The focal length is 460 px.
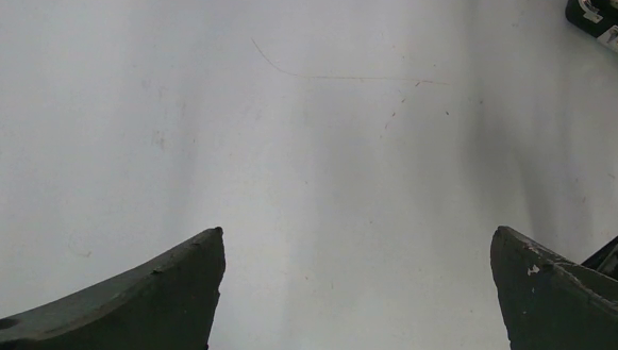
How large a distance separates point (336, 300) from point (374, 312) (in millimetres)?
31

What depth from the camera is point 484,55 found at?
385 mm

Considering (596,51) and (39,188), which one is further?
(596,51)

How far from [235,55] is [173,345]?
287mm

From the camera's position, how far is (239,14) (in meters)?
0.372

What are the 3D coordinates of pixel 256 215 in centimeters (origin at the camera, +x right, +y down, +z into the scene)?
(-3.8, 3.0, 34.7)

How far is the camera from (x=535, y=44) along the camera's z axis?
1.285 feet

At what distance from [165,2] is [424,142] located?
0.758 feet

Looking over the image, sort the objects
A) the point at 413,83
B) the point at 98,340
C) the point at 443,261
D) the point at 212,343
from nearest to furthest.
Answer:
the point at 98,340
the point at 212,343
the point at 443,261
the point at 413,83

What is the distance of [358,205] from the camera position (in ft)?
1.161

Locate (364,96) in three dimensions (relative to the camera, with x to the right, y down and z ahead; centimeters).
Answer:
(4.6, -6.4, 37.0)

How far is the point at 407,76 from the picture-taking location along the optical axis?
376mm

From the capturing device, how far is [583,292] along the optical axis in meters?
0.084

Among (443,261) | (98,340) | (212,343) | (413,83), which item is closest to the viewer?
(98,340)

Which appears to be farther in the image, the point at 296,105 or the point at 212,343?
the point at 296,105

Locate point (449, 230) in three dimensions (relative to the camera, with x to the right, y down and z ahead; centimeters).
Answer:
(11.3, 4.4, 35.7)

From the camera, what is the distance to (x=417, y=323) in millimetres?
342

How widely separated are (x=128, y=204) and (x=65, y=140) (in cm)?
6.4

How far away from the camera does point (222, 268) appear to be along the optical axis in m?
0.151

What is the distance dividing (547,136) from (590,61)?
9.0cm

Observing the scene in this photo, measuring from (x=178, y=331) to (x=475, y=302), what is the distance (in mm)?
292

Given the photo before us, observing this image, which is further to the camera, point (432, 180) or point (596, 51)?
point (596, 51)

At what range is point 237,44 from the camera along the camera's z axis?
1.208ft
